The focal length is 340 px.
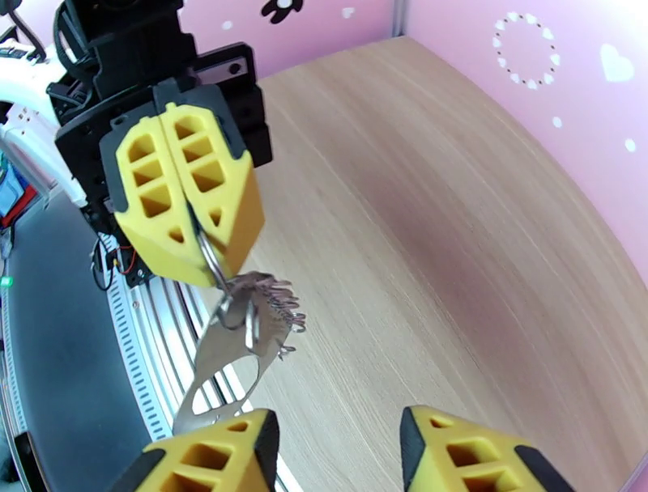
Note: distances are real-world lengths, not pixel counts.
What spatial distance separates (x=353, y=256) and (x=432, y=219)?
5.42 inches

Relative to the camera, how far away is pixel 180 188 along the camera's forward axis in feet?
0.322

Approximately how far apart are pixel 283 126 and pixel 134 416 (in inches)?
21.78

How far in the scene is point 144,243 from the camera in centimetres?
9.6

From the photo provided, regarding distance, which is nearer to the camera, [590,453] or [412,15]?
[590,453]

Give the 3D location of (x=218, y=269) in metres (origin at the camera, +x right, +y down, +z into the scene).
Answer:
(-0.035, 0.004, 0.097)

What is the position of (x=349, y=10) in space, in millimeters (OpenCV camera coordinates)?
(31, -613, 677)

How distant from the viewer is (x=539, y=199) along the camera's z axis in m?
0.526

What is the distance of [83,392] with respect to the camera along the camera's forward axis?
1.272 feet

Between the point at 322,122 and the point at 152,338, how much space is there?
1.544ft

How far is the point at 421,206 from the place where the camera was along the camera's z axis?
1.700ft

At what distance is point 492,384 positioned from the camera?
1.313 feet

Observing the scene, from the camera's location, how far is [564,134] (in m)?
0.529

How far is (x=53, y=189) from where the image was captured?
0.550 m

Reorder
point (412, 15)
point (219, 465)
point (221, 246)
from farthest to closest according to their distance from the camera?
point (412, 15)
point (221, 246)
point (219, 465)

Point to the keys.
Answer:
(245,314)

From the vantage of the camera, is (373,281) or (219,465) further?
(373,281)

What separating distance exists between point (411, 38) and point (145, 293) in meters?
0.862
